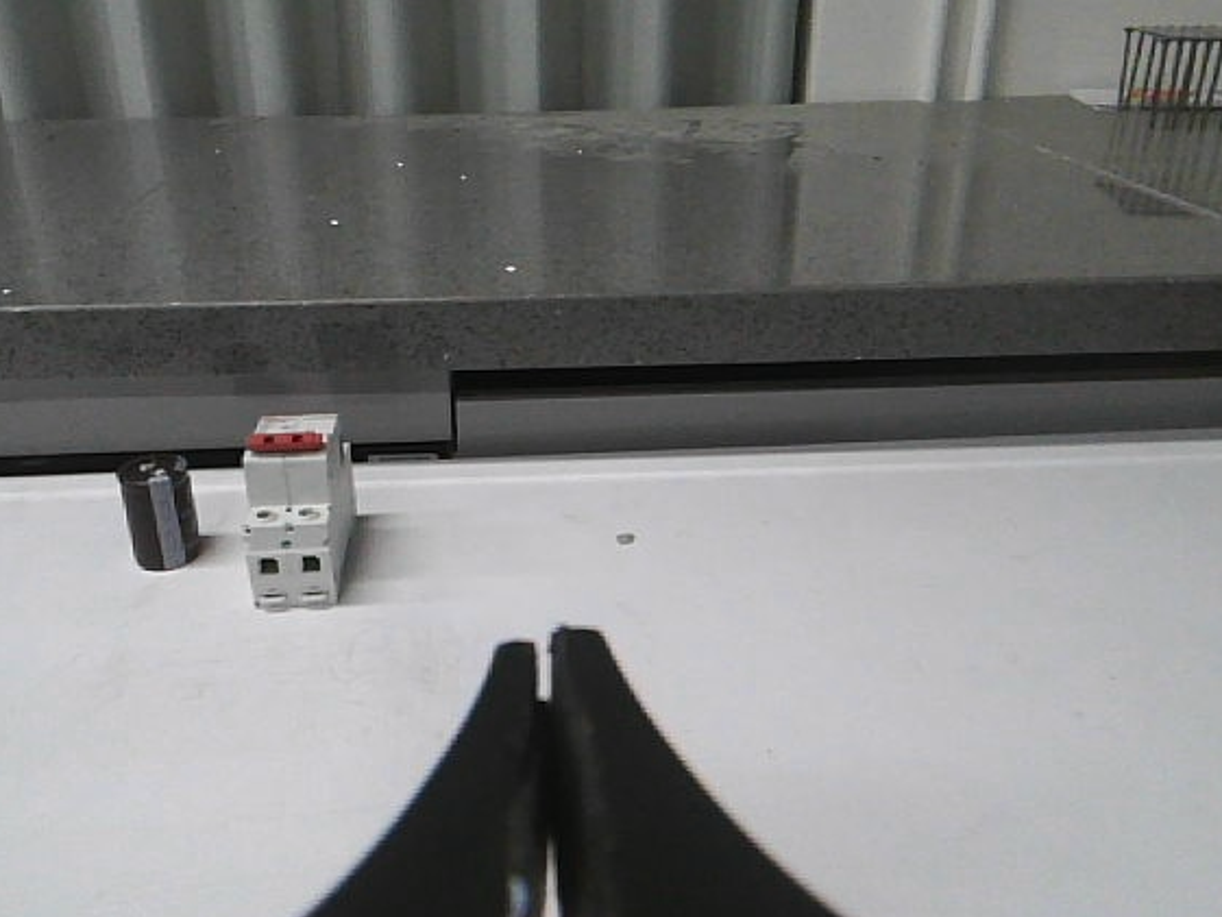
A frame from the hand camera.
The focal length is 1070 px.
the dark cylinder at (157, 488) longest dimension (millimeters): 51
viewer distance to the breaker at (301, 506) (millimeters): 451
